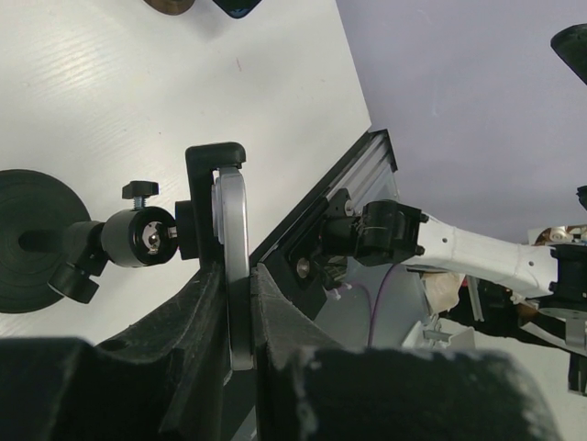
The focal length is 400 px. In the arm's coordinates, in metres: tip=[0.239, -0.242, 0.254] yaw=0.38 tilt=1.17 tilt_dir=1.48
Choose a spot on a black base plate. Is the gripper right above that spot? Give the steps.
Black base plate: at (12, 202)
Where the gripper would land: (94, 262)
Gap right in the picture ≈ -0.014 m
Gap up in the picture ≈ 0.044 m
Picture right, in the arm's axes = (cos(yaw), sin(yaw)) = (cos(0.38), sin(0.38)) = (0.929, 0.371)
Picture up, in the arm's axes = (-sin(yaw), cos(yaw)) = (-0.371, 0.929)
Move = gap right * picture right + gap up * picture up = -0.014 * (0.929, 0.371) + 0.044 * (-0.371, 0.929) = (-0.029, 0.036) m
Goal = tip + move = (0.239, -0.242) + (-0.029, 0.036) = (0.210, -0.206) m
Length of the move = sqrt((-0.029)^2 + 0.036^2) = 0.046 m
Lined up (within 0.02 m)? 0.046 >= 0.02, so no
